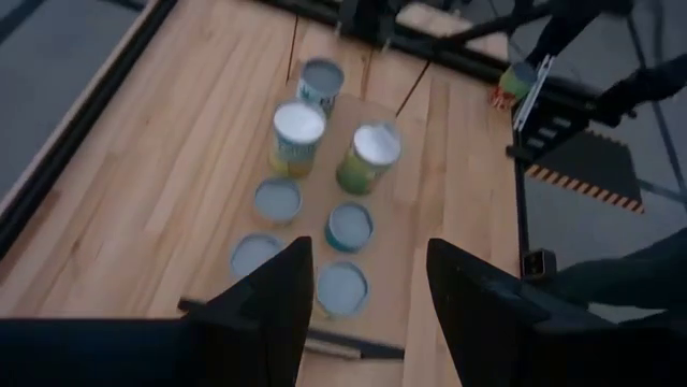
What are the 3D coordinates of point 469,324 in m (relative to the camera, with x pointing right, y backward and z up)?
(0.028, -0.079, -0.029)

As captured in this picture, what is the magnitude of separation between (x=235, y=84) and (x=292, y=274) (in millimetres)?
606

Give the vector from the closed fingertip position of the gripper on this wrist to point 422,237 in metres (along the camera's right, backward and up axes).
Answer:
(0.117, -0.467, -0.047)

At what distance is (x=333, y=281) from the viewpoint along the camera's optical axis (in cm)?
41.7

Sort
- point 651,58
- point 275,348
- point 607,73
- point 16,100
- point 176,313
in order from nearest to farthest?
point 275,348, point 176,313, point 16,100, point 607,73, point 651,58

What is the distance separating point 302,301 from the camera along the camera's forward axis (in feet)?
0.286

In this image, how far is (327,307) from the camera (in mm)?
401

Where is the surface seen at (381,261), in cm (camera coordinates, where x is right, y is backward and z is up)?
(5.6, -54.0, -10.1)

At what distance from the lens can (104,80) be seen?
0.541 metres

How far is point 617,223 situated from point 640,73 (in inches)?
60.23

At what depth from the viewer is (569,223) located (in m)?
1.829

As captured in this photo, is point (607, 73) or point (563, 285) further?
point (607, 73)

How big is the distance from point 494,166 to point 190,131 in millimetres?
560

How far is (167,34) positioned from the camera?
0.623 m

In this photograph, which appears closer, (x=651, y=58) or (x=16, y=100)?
(x=16, y=100)

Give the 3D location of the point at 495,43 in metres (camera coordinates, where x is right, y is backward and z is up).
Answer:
(0.368, -0.849, 0.376)

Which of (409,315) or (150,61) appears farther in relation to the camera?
(150,61)

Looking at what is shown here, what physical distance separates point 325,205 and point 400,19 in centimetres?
51.7

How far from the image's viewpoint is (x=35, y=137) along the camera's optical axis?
1350 millimetres

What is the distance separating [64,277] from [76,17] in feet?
5.901

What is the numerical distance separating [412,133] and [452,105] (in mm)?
134

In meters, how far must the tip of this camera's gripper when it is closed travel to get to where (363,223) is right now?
0.376

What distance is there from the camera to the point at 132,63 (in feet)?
1.895

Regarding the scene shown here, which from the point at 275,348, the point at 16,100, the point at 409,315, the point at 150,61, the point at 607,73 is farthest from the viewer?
the point at 607,73

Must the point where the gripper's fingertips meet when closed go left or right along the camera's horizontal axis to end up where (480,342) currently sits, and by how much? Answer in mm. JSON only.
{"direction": "right", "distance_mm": 19}

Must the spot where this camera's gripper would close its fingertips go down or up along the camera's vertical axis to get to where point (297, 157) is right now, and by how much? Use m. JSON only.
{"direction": "up", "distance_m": 0.071}

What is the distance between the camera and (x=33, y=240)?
43.2cm
